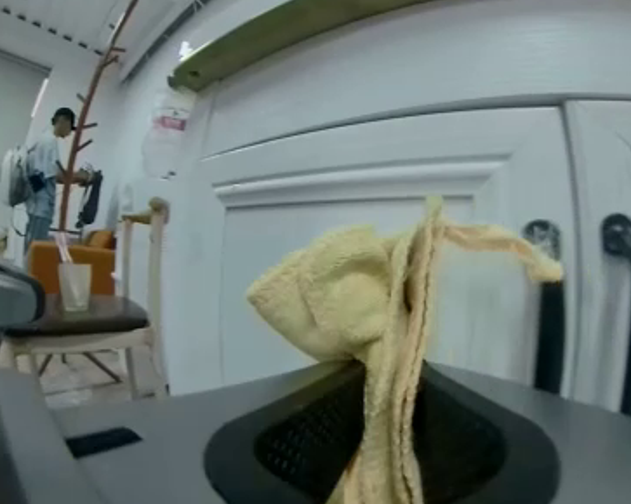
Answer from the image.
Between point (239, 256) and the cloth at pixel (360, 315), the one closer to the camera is the cloth at pixel (360, 315).
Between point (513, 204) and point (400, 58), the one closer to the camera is point (513, 204).
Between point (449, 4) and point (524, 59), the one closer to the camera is point (524, 59).
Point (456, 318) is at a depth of 11.5 centimetres.
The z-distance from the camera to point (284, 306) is 11.0 centimetres.
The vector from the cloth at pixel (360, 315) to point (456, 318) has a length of 5.5 centimetres.
